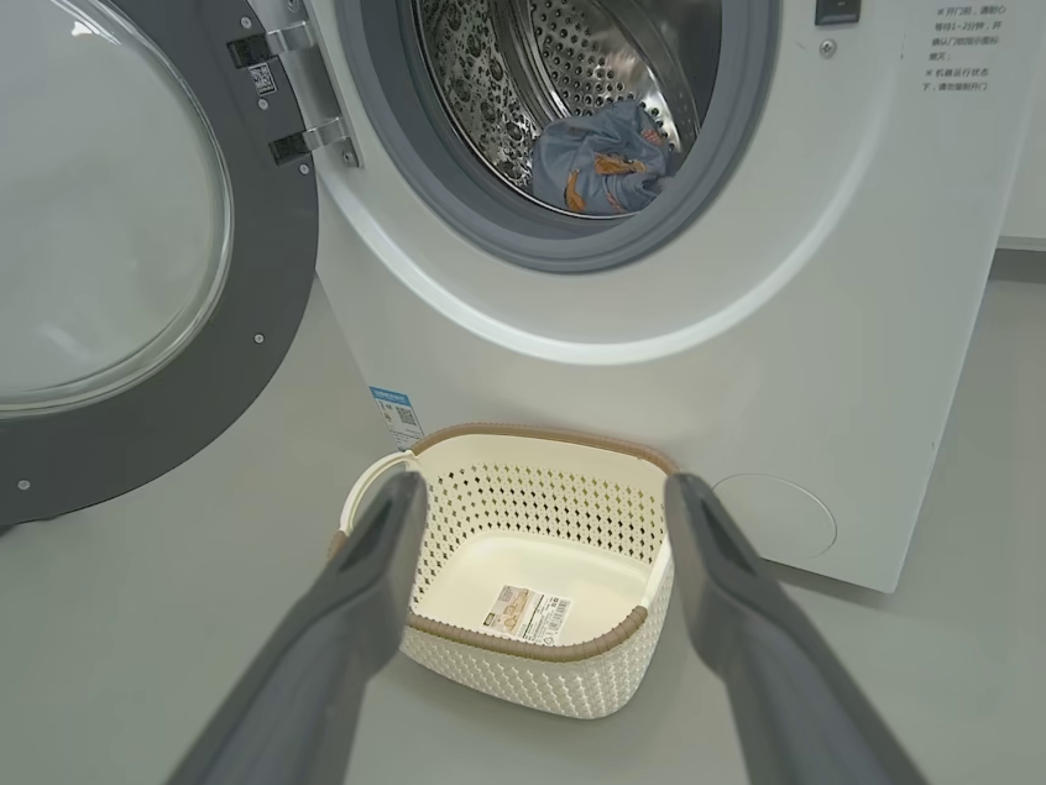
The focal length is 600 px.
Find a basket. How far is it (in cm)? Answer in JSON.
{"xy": [540, 592], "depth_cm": 64.2}
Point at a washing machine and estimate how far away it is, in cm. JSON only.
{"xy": [57, 174], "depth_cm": 39.6}
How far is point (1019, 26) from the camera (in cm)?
26.8
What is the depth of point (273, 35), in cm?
46.9
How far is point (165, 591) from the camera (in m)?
0.760
